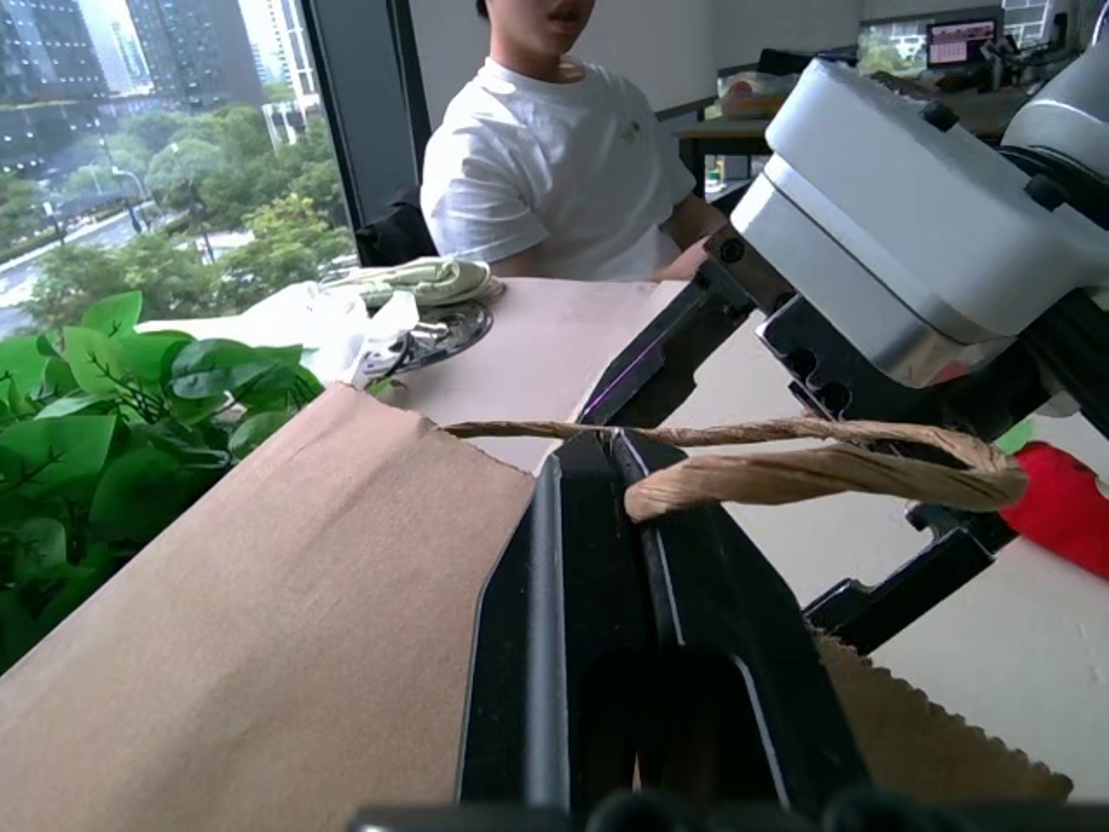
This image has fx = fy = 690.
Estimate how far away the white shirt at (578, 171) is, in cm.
97.1
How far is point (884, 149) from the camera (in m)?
0.10
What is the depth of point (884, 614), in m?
0.15
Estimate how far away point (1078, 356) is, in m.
0.10
